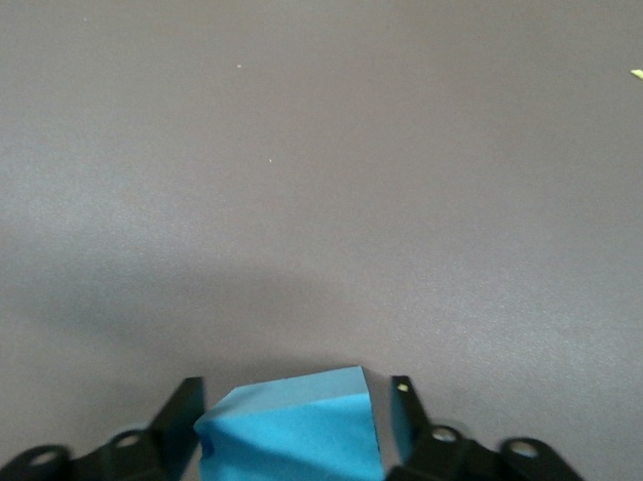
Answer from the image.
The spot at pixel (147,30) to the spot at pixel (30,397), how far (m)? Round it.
0.20

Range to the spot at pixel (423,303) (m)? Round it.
0.19

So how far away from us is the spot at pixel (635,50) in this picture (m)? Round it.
0.21

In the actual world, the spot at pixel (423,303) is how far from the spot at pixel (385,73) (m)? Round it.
0.12

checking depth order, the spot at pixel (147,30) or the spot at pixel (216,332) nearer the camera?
spot at pixel (216,332)

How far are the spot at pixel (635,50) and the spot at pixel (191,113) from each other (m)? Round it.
0.24

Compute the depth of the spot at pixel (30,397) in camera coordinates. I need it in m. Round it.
0.19

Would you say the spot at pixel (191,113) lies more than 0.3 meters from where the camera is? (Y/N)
N

